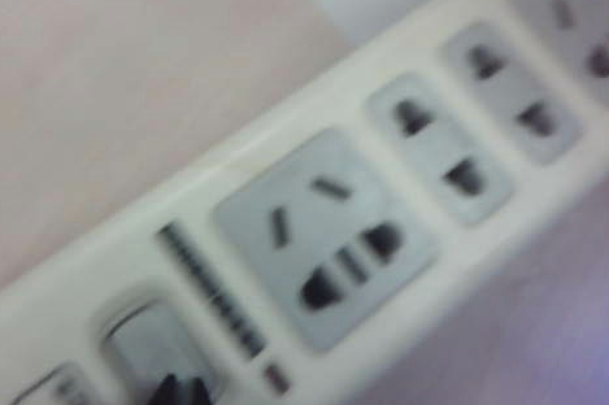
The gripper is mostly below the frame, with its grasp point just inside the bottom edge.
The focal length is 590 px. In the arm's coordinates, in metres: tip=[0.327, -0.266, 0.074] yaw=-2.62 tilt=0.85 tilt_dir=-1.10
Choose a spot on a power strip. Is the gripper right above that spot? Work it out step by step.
Power strip: at (286, 266)
Spot straight below the gripper: (184, 386)
Error right in the image ≈ 0.018 m
Error up in the image ≈ 0.021 m
Image right, in the arm's axes = (cos(yaw), sin(yaw)) = (cos(-2.62), sin(-2.62)) = (-0.867, -0.498)
Image up, in the arm's axes = (-sin(yaw), cos(yaw)) = (0.498, -0.867)
Move = error right × image right + error up × image up = 0.018 × (-0.867, -0.498) + 0.021 × (0.498, -0.867) = (-0.005, -0.027) m
Goal = tip + move = (0.327, -0.266) + (-0.005, -0.027) = (0.322, -0.293) m
Length of the move = √((-0.005)² + (-0.027)²) = 0.027 m
Lined up (within 0.02 m)? 0.027 ≥ 0.02, so no
